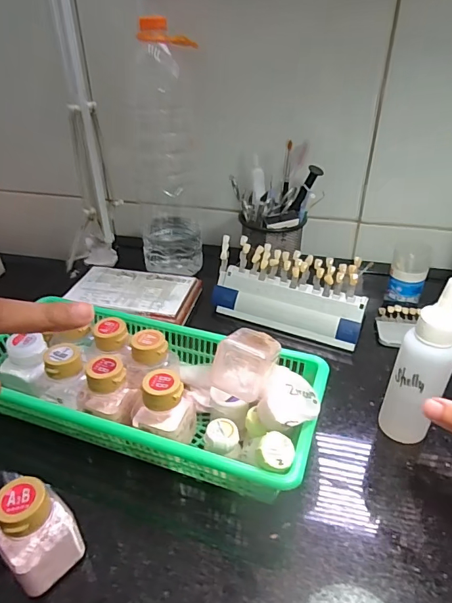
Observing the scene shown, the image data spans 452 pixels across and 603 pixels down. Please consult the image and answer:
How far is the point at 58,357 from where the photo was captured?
350 mm

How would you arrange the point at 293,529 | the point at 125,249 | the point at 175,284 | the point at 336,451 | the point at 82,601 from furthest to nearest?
the point at 125,249 → the point at 175,284 → the point at 336,451 → the point at 293,529 → the point at 82,601

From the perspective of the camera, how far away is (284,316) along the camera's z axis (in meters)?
0.495

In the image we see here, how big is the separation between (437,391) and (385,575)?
0.136 meters

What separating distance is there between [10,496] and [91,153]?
40.8 centimetres

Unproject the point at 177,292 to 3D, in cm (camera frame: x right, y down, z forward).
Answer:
(-5.9, -1.1, 52.2)

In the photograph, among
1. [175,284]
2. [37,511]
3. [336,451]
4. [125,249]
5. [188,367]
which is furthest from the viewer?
[125,249]

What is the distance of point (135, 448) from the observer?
0.339 m

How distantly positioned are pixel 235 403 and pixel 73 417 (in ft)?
0.423

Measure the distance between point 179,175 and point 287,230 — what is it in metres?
0.159

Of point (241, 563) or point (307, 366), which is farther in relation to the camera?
point (307, 366)

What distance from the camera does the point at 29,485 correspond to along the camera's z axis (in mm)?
260

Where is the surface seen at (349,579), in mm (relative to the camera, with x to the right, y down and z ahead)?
(81, 181, 281)

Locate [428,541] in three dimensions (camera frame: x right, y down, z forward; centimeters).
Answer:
(14.0, 16.6, 29.9)

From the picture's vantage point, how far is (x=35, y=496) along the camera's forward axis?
25.6cm

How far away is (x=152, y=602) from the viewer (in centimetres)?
27.1

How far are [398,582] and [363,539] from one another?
0.032 meters

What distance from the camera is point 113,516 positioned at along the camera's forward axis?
0.322m

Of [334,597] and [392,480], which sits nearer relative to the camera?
[334,597]

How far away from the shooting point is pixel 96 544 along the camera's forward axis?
302 millimetres

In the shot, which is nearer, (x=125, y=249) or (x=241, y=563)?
(x=241, y=563)

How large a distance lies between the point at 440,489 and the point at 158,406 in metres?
0.226

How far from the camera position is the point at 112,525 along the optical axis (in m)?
0.315
